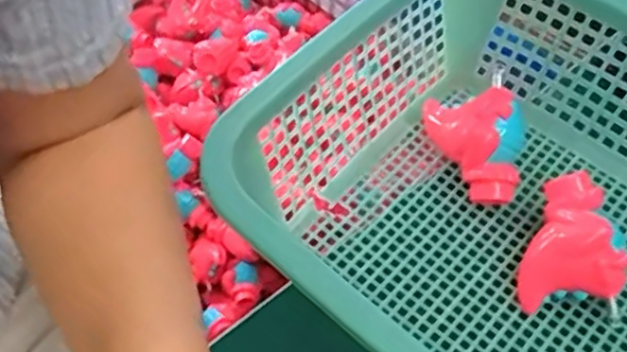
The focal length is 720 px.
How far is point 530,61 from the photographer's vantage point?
470 mm

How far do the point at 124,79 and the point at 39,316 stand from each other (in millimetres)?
147

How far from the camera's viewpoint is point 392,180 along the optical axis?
45.4 centimetres

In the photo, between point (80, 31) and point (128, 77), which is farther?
point (128, 77)

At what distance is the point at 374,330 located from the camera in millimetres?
302

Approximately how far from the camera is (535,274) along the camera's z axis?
399 millimetres

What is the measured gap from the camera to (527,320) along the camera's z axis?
40.1 cm

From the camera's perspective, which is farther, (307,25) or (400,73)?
(307,25)

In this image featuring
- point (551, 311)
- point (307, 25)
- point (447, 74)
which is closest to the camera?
point (551, 311)

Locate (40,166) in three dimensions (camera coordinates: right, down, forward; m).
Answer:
(-0.129, -0.005, 0.340)

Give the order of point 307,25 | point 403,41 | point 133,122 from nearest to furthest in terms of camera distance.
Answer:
1. point 133,122
2. point 403,41
3. point 307,25

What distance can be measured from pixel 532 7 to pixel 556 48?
0.100 ft

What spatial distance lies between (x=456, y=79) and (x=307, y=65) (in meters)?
0.146

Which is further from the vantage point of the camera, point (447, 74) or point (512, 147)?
point (447, 74)

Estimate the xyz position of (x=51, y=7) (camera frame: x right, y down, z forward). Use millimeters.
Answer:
(-100, -64, 275)

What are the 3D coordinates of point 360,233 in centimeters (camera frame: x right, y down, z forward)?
(2.9, 3.5, 43.4)

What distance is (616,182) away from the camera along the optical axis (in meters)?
0.464

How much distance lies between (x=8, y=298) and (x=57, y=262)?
79 mm

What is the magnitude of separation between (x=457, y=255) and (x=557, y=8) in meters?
0.163

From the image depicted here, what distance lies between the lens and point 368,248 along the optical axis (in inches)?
16.91

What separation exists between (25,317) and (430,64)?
0.292 meters

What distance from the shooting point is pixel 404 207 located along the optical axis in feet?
1.456

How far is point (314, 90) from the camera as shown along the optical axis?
1.322 ft
